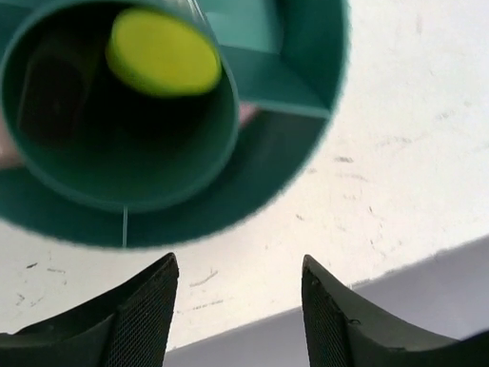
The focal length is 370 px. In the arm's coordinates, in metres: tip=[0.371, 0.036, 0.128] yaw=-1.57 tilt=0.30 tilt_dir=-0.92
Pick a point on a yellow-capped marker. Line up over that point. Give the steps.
Yellow-capped marker: pixel (161, 56)
Going straight down, the gripper lands at: (224, 213)
Error right in the picture ≈ -0.018 m
Error up in the picture ≈ 0.082 m
Picture right, in the arm's axes = (cos(yaw), sin(yaw)) = (cos(-1.57), sin(-1.57)) = (0.001, -1.000)
Picture up, in the arm's axes = (-sin(yaw), cos(yaw)) = (1.000, 0.001)
Move = error right × picture right + error up × picture up = -0.018 × (0.001, -1.000) + 0.082 × (1.000, 0.001) = (0.082, 0.018) m
Target = tip + move = (0.371, 0.036) + (0.082, 0.018) = (0.453, 0.054) m
Length of the move = √(0.082² + 0.018²) = 0.084 m
Lined up before moving (within 0.02 m)? 0.084 ≥ 0.02, so no
